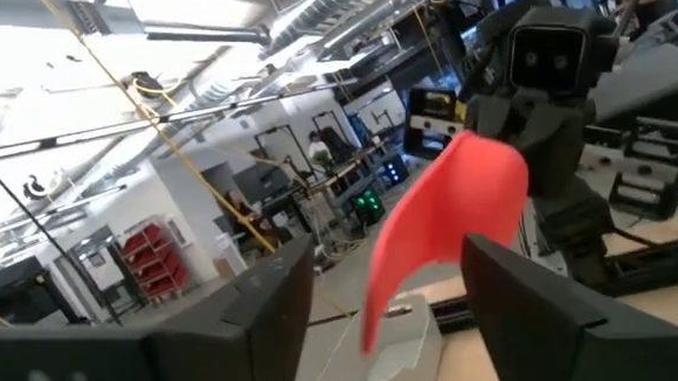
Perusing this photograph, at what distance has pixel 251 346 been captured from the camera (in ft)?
0.200

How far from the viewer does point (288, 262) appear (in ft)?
0.283

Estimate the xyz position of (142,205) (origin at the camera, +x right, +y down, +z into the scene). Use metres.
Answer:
(-2.613, 0.195, 5.102)

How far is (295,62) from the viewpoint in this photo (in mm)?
5268

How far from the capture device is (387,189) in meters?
5.445

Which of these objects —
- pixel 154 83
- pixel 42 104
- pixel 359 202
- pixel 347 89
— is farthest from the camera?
pixel 347 89

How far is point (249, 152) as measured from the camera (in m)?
5.182

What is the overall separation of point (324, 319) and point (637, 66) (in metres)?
2.761

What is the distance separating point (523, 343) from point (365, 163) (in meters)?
5.303

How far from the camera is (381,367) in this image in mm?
602

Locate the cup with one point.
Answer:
(450, 229)

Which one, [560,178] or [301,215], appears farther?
[301,215]

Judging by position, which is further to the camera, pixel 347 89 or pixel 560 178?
pixel 347 89

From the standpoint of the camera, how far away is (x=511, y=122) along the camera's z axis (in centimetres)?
23.6

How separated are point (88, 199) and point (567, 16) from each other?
5860mm

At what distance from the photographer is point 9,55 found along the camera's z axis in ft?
9.553

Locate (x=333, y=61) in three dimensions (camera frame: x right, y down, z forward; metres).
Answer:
(-0.071, -1.858, 5.454)

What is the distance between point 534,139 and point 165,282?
18.414ft
